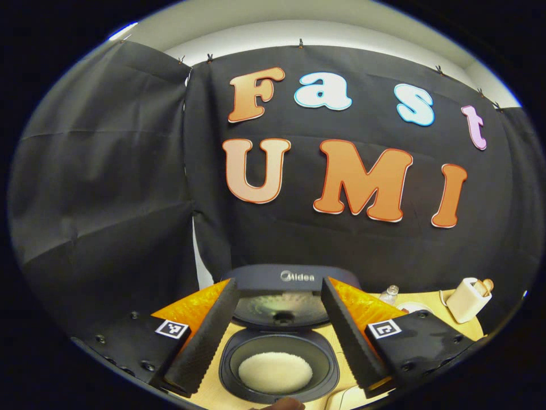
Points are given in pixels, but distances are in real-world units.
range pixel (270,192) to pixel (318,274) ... 572 millimeters.
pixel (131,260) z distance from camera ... 524 millimeters.
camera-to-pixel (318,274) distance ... 197 millimeters.
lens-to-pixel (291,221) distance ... 730 millimeters.
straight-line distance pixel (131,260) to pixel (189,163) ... 606 millimeters.
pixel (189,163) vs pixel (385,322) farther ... Pixel (189,163).
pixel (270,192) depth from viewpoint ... 744 millimeters.
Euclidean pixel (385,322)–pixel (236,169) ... 799 millimeters.
